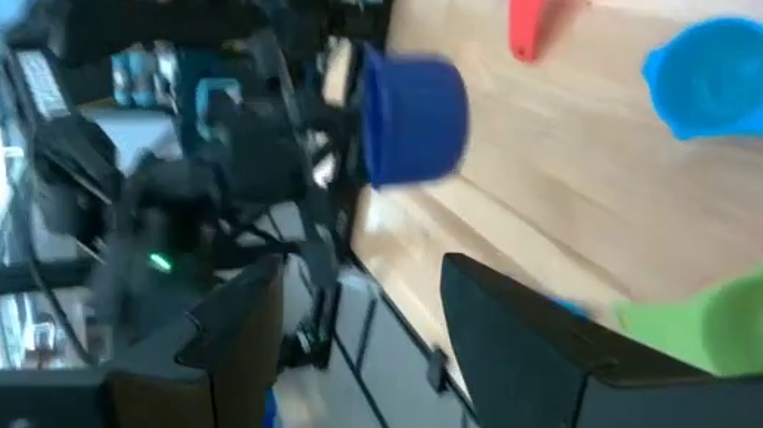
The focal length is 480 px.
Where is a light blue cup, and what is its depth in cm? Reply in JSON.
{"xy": [713, 75], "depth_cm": 28.8}
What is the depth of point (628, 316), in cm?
31.2
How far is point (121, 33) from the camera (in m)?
0.513
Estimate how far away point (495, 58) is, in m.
0.472
